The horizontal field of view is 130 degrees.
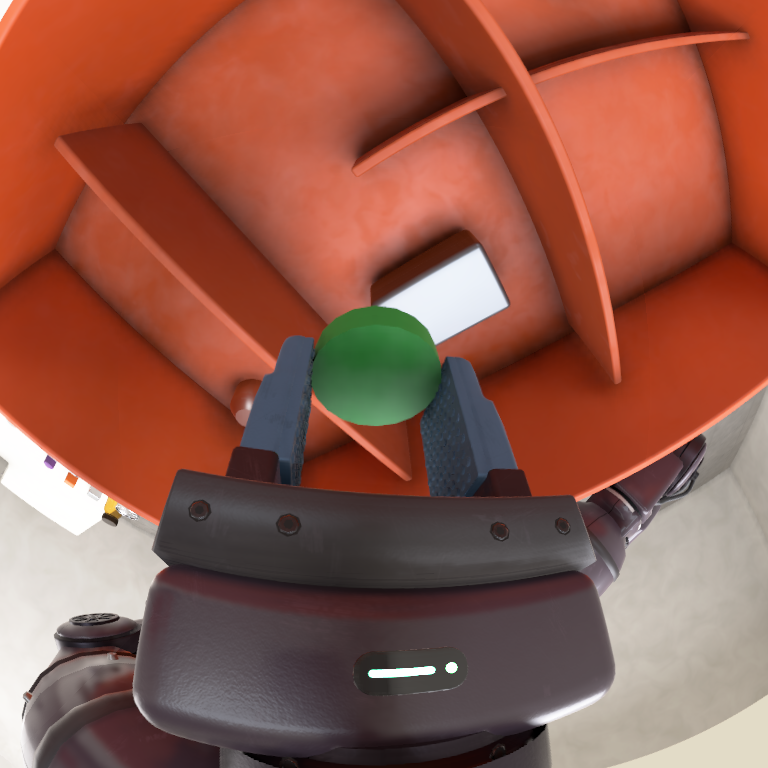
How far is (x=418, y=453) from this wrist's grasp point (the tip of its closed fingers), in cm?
31.0

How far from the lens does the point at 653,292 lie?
0.340 metres

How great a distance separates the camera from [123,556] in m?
2.463

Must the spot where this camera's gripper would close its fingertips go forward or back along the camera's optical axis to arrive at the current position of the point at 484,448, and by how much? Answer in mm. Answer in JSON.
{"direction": "back", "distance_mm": 41}

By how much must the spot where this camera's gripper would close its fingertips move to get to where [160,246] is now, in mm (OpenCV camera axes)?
(-153, -97, 57)

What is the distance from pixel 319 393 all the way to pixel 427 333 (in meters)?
0.046

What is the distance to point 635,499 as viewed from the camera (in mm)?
280

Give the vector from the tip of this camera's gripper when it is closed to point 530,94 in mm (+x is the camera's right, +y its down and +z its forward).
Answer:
(90, -170, 3)

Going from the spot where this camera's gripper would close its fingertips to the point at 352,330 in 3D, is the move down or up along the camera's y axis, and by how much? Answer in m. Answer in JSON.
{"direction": "up", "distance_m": 0.018}

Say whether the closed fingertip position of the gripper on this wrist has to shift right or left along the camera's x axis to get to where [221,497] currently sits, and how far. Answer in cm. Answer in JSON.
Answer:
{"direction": "left", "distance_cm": 2.7}

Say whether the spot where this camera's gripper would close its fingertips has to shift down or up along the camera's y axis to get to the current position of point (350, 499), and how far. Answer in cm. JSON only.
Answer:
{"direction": "down", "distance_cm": 2.3}

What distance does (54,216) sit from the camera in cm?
20.8

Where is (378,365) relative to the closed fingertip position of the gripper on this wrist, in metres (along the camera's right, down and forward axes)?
(0.002, -0.007, -0.013)

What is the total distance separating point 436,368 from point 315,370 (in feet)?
0.141

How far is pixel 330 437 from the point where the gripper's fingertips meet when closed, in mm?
397

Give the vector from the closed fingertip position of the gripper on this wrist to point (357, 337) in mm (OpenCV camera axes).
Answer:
(-4, -16, -21)

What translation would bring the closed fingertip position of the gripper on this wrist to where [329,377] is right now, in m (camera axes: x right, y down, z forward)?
(-0.015, -0.003, -0.011)

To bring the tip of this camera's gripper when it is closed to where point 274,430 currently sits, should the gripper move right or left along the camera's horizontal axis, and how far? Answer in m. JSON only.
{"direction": "left", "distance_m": 0.023}

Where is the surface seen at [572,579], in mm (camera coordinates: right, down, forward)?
(41, 42, 57)

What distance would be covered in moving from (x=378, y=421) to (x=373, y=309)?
4.6 cm
